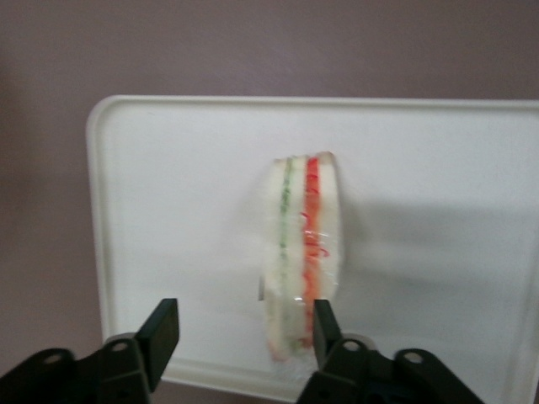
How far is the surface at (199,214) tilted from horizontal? 1°
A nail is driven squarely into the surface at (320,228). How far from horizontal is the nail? 61°
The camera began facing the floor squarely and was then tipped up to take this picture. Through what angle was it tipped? 15°
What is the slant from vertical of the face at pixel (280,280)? 65°
